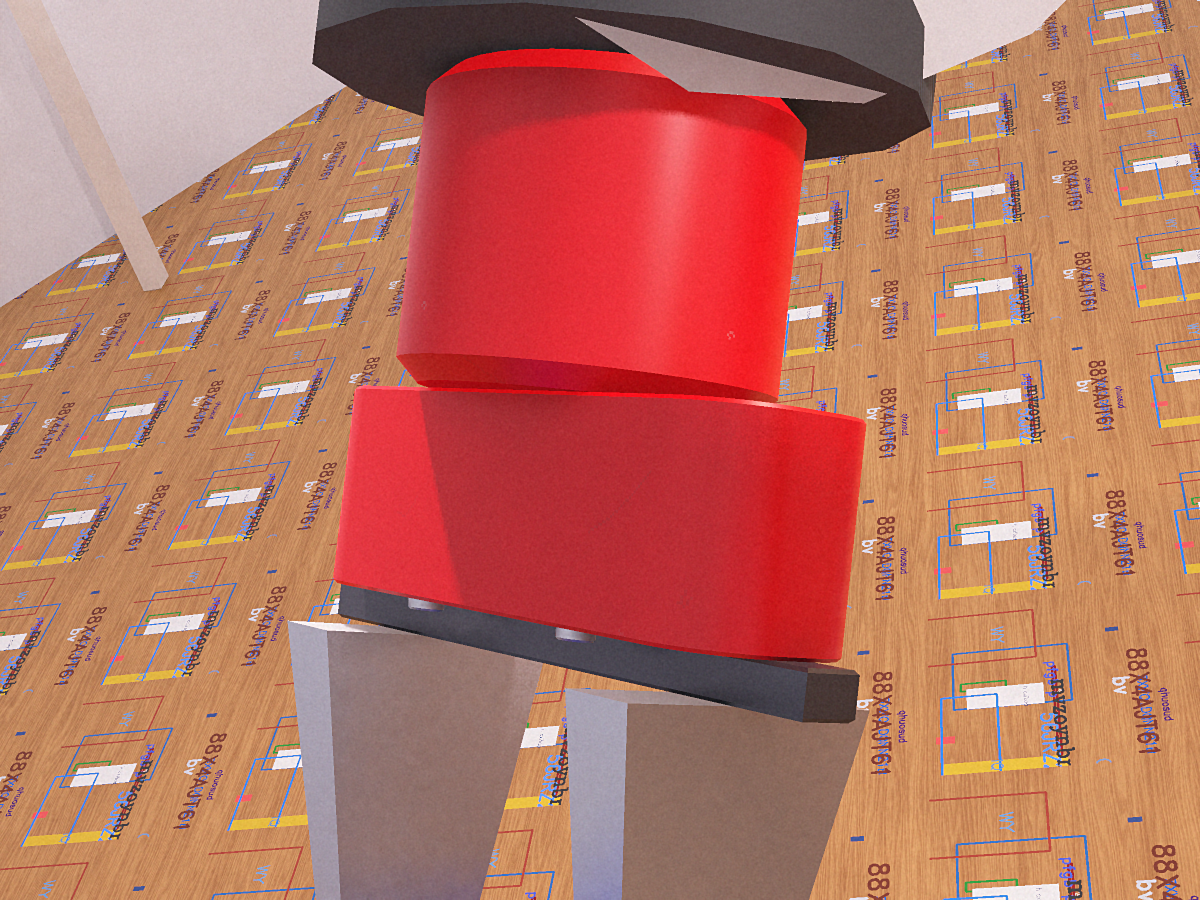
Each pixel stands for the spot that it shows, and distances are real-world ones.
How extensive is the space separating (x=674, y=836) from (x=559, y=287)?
66 millimetres

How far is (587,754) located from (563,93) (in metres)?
0.079

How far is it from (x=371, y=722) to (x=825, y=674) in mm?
81

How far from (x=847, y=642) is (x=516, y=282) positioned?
191.3 cm

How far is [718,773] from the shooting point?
0.689ft

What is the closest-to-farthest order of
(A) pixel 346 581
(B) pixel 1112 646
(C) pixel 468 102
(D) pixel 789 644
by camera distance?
(D) pixel 789 644, (C) pixel 468 102, (A) pixel 346 581, (B) pixel 1112 646

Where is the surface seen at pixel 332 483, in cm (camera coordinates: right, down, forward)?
(-38.6, 4.8, 264.1)

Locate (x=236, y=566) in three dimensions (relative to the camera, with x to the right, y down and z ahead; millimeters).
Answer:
(-504, 162, 2537)

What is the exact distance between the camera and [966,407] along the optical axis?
2.393 m

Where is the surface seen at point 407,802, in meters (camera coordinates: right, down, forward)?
(-0.028, 0.051, 0.262)

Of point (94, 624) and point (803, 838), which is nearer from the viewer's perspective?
point (803, 838)

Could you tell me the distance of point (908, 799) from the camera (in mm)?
1885

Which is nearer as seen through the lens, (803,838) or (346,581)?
(803,838)

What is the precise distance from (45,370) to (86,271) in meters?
0.344

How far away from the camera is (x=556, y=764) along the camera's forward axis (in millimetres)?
2060

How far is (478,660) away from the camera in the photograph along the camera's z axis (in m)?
0.269

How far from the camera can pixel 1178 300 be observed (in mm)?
2460

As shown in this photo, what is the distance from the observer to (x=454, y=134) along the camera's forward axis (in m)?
0.229

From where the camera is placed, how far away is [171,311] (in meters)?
3.216

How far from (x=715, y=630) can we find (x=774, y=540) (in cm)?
1.2

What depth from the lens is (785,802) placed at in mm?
217

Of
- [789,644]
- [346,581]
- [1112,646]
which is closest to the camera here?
[789,644]

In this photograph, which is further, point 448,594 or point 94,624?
point 94,624
